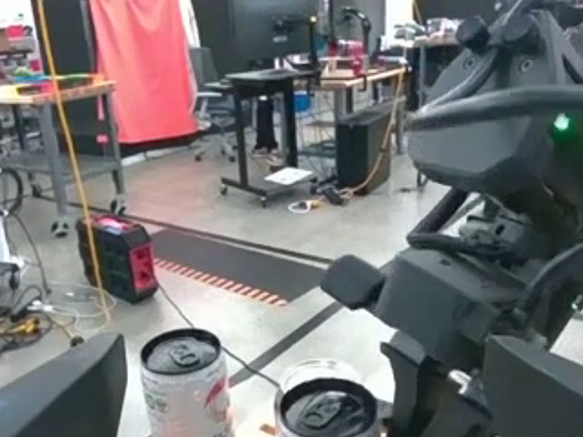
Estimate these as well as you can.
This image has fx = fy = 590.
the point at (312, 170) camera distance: 16.6 ft
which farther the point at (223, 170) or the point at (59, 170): The point at (223, 170)
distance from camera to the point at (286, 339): 8.7 ft
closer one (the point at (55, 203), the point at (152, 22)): The point at (55, 203)
